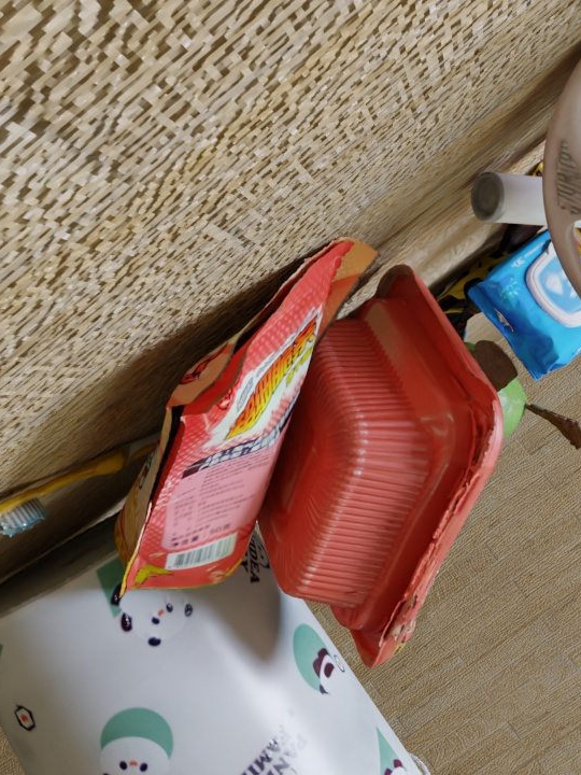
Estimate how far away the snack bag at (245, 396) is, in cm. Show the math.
Edges: (334, 239), (179, 587)
Physical span ≈ 18.4 cm
Span in the image = √((334 − 179)² + (587 − 239)²) = 381 px
Focal length ≈ 990 px
Depth = focal length × physical span / span in the image = 990 × 18.4 / 381 = 47.8 cm
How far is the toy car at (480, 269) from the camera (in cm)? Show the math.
Edges: (535, 226), (458, 335)
Physical span ≈ 11.4 cm
Span in the image = √((535 − 458)² + (335 − 226)²) = 133 px
Depth = focal length × physical span / span in the image = 990 × 11.4 / 133 = 84.9 cm
